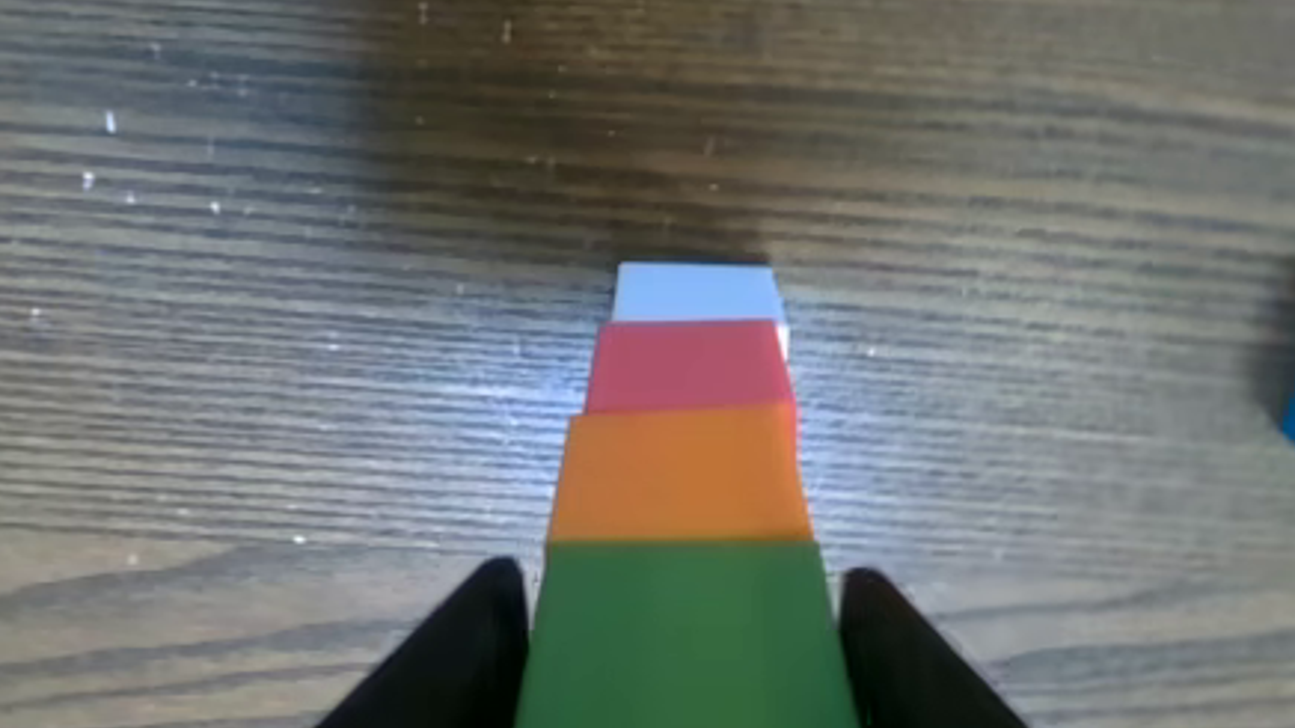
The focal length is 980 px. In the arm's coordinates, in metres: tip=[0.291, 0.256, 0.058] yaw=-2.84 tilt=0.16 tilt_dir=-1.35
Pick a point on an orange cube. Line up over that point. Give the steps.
Orange cube: at (684, 479)
Where the gripper would land: (675, 353)
Offset right in the picture ≈ 0.000 m
Offset up in the picture ≈ 0.013 m, after correcting for the viewing angle (in raw pixels, the point is below the landing spot)
Picture right, in the arm's axes = (cos(yaw), sin(yaw)) = (cos(-2.84), sin(-2.84)) = (-0.955, -0.297)
Picture up, in the arm's axes = (-sin(yaw), cos(yaw)) = (0.297, -0.955)
Move = offset right * picture right + offset up * picture up = 0.000 * (-0.955, -0.297) + 0.013 * (0.297, -0.955) = (0.004, -0.012) m
Target = tip + move = (0.291, 0.256) + (0.004, -0.012) = (0.295, 0.244) m
Length of the move = sqrt(0.004^2 + (-0.012)^2) = 0.013 m
Already lined up (within 0.02 m)? 0.013 < 0.02, so yes
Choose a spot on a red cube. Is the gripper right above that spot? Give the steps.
Red cube: at (690, 369)
Where the gripper would land: (675, 353)
Offset right in the picture ≈ 0.002 m
Offset up in the picture ≈ 0.015 m
Picture right, in the arm's axes = (cos(yaw), sin(yaw)) = (cos(-2.84), sin(-2.84)) = (-0.955, -0.297)
Picture up, in the arm's axes = (-sin(yaw), cos(yaw)) = (0.297, -0.955)
Move = offset right * picture right + offset up * picture up = 0.002 * (-0.955, -0.297) + 0.015 * (0.297, -0.955) = (0.003, -0.015) m
Target = tip + move = (0.291, 0.256) + (0.003, -0.015) = (0.294, 0.241) m
Length of the move = sqrt(0.003^2 + (-0.015)^2) = 0.015 m
Lined up (within 0.02 m)? 0.015 < 0.02, so yes
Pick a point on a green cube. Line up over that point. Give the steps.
Green cube: at (684, 664)
Where the gripper would land: (675, 353)
Offset right in the picture ≈ 0.000 m
Offset up in the picture ≈ 0.010 m, after correcting for the viewing angle (in raw pixels, the point is below the landing spot)
Picture right, in the arm's axes = (cos(yaw), sin(yaw)) = (cos(-2.84), sin(-2.84)) = (-0.955, -0.297)
Picture up, in the arm's axes = (-sin(yaw), cos(yaw)) = (0.297, -0.955)
Move = offset right * picture right + offset up * picture up = 0.000 * (-0.955, -0.297) + 0.010 * (0.297, -0.955) = (0.003, -0.010) m
Target = tip + move = (0.291, 0.256) + (0.003, -0.010) = (0.294, 0.246) m
Length of the move = sqrt(0.003^2 + (-0.010)^2) = 0.010 m
Already lined up (within 0.02 m)? 0.010 < 0.02, so yes
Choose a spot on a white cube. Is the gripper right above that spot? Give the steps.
White cube: at (699, 295)
Where the gripper would land: (675, 353)
Offset right in the picture ≈ 0.003 m
Offset up in the picture ≈ 0.016 m
Picture right, in the arm's axes = (cos(yaw), sin(yaw)) = (cos(-2.84), sin(-2.84)) = (-0.955, -0.297)
Picture up, in the arm's axes = (-sin(yaw), cos(yaw)) = (0.297, -0.955)
Move = offset right * picture right + offset up * picture up = 0.003 * (-0.955, -0.297) + 0.016 * (0.297, -0.955) = (0.002, -0.016) m
Target = tip + move = (0.291, 0.256) + (0.002, -0.016) = (0.293, 0.240) m
Length of the move = sqrt(0.002^2 + (-0.016)^2) = 0.016 m
Lined up (within 0.02 m)? 0.016 < 0.02, so yes
